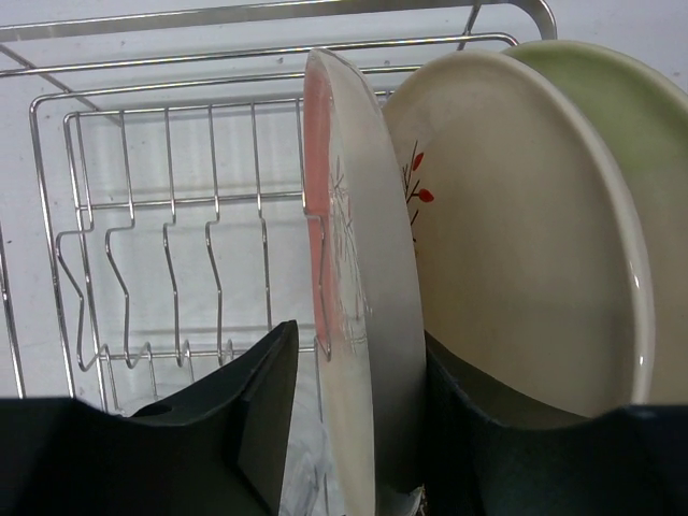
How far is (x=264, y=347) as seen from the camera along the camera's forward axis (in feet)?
0.377

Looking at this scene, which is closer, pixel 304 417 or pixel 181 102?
pixel 181 102

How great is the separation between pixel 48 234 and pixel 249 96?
0.539 feet

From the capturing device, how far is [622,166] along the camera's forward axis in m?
0.140

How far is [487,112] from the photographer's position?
0.506 ft

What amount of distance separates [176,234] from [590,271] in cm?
27.6

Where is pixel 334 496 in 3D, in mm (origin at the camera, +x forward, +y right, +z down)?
(335, -14, 185)

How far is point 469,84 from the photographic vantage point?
161 mm

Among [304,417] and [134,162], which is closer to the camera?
[134,162]

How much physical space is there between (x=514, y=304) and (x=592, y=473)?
0.117 metres

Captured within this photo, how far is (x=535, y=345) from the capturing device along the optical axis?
5.52 inches

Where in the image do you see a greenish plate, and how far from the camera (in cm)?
(635,129), 13.5 cm

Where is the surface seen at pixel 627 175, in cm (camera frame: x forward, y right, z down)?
(13.9, 9.1, -3.0)

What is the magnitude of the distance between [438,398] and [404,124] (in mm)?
140

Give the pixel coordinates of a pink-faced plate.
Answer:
(350, 215)

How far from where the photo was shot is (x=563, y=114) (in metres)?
0.125

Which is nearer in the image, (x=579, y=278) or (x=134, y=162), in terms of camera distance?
(x=579, y=278)

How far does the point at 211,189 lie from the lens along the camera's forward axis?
30.6 cm

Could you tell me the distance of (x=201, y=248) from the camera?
31.3 cm
